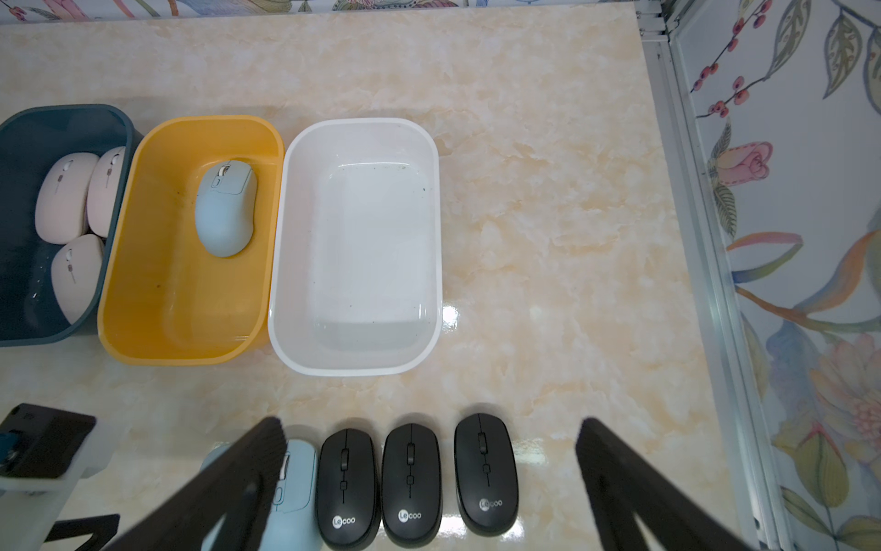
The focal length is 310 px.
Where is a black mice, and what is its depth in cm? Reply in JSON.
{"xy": [487, 492], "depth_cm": 28.1}
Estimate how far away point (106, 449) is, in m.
0.195
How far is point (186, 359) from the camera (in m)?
0.280
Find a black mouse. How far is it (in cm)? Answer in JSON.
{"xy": [411, 452], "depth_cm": 29.7}
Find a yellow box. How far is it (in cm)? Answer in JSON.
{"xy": [185, 303], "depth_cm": 35.6}
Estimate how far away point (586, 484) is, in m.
0.093
